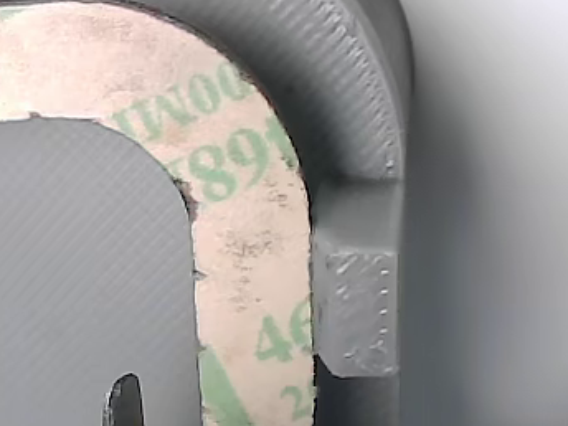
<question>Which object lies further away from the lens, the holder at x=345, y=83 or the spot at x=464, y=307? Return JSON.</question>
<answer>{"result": "spot at x=464, y=307"}</answer>
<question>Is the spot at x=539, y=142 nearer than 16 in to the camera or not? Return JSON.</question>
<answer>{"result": true}</answer>
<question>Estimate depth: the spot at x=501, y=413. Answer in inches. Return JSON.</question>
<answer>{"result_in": 7.2}</answer>
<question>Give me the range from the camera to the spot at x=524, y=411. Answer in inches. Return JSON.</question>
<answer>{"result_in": 7.1}</answer>
